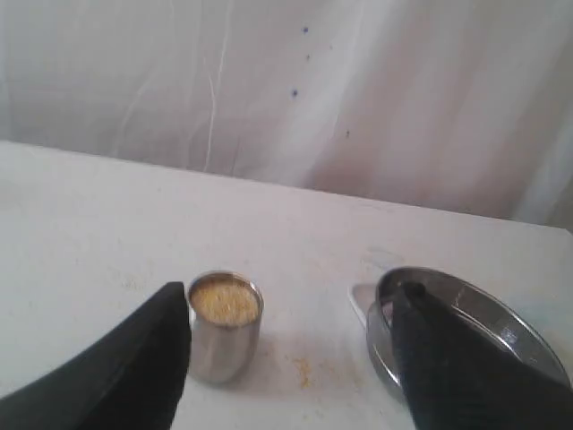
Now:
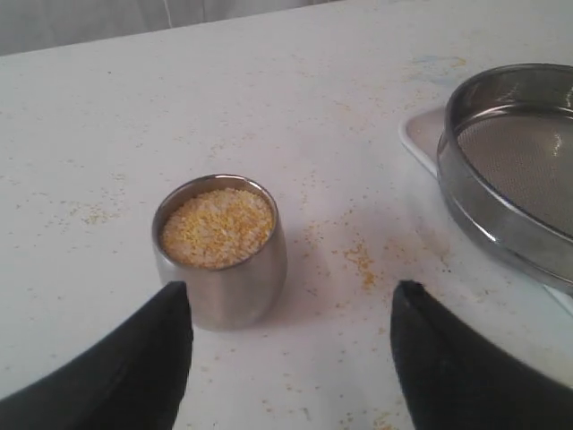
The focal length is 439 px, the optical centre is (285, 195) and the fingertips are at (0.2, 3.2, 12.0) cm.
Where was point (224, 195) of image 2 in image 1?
[232, 287]
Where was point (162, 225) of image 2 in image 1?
[192, 293]
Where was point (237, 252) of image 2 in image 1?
[234, 321]
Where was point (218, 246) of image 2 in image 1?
[223, 315]
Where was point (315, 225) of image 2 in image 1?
[277, 335]
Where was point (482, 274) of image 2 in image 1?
[380, 400]
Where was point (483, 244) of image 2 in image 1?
[384, 378]
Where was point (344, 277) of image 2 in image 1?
[288, 375]
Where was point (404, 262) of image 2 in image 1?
[330, 377]
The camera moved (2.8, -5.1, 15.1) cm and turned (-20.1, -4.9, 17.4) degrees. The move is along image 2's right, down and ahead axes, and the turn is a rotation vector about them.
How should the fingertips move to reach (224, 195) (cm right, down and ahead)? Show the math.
In image 1: (232, 287)
Lens distortion: small
With the camera's turn undone = (232, 287) rotated by (20.1, 4.9, -17.4) degrees = (276, 139)
Shift in y = 139 - 195 = -56 px
Pixels from centre = 139 - 195 = -56 px
Depth = (focal length * move down - pixels from centre * move ahead) / shift = (439 * (-5.1) - (-56) * 15.1) / (-56) = (-2238.9 - (-845.6)) / (-56) = -1393.3 / (-56) = 24.9 cm
Right of the camera = (x - centre x) * depth / focal length = (224 - 285) * 24.9 / 439 = -3.5 cm
Down from the camera = (y - centre y) * depth / focal length = (195 - 195) * 24.9 / 439 = 0.0 cm
Offset = (right, down, depth) - fingertips = (-3.5, 0.0, 24.9) - (0.2, 3.2, 12.0) = (-3.7, -3.2, 12.9) cm
Between the fingers? no
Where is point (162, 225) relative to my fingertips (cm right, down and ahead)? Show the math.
In image 1: (192, 293)
Lens distortion: small
With the camera's turn undone = (192, 293) rotated by (20.1, 4.9, -17.4) degrees = (241, 156)
Shift in x = 241 - 162 = 79 px
Pixels from centre = 241 - 285 = -44 px
Depth = (focal length * move right - pixels from centre * move ahead) / shift = (439 * 2.8 - (-44) * 15.1) / 79 = (1229.2 - (-664.4)) / 79 = 1893.6 / 79 = 24.0 cm
Right of the camera = (x - centre x) * depth / focal length = (162 - 285) * 24.0 / 439 = -6.7 cm
Down from the camera = (y - centre y) * depth / focal length = (225 - 195) * 24.0 / 439 = 1.6 cm
Offset = (right, down, depth) - fingertips = (-6.7, 1.6, 24.0) - (0.2, 3.2, 12.0) = (-6.9, -1.6, 12.0) cm
Between the fingers? no
